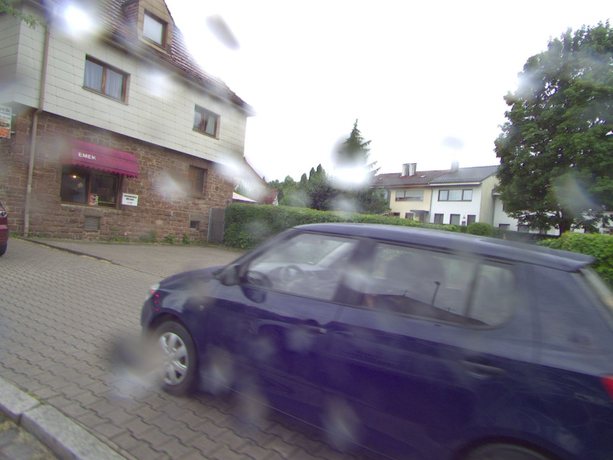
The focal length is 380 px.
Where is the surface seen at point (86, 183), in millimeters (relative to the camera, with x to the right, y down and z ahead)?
(-7701, -1579, 13656)

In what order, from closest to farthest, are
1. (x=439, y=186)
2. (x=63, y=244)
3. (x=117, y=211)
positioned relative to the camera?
1. (x=63, y=244)
2. (x=117, y=211)
3. (x=439, y=186)

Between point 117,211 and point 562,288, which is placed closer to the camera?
point 562,288

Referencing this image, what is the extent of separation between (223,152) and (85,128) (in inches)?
246

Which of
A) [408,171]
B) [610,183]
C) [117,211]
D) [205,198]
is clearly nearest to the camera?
[117,211]

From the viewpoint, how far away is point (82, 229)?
525 inches

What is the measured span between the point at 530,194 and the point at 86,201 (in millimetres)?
24508

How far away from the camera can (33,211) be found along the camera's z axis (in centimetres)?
1199

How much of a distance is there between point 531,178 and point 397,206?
921 inches

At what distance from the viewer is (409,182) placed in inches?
1822

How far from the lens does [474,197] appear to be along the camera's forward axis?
131 ft

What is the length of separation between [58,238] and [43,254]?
4.04 meters

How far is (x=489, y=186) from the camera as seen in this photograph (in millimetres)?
40313

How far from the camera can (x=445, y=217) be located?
4222 cm

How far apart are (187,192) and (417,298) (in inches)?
632

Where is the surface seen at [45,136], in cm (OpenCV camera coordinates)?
(-814, -282, 1230)

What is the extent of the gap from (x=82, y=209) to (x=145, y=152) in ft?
10.8

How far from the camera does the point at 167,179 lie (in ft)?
53.1

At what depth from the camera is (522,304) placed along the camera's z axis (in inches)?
69.1

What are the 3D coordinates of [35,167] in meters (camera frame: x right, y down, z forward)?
(-8.34, -1.83, 12.08)

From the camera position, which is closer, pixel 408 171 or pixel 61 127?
pixel 61 127

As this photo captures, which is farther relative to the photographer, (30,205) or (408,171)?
(408,171)

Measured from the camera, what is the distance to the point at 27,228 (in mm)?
11804
